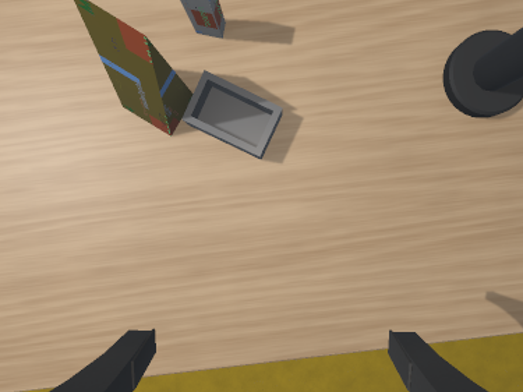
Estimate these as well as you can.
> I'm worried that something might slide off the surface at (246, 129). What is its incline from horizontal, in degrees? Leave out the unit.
0
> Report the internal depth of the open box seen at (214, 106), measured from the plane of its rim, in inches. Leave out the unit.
1.1
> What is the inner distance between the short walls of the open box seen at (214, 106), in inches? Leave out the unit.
3.0
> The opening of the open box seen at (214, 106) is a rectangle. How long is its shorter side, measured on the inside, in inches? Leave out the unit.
1.6
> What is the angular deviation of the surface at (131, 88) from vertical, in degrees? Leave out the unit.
17
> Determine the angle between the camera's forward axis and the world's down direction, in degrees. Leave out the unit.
3
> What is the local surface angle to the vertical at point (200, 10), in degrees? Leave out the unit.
0
